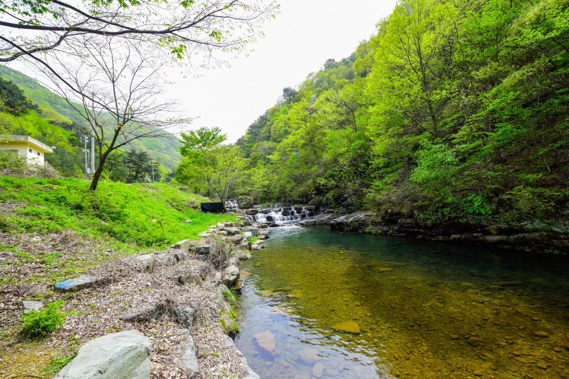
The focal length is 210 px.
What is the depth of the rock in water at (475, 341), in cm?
322.9
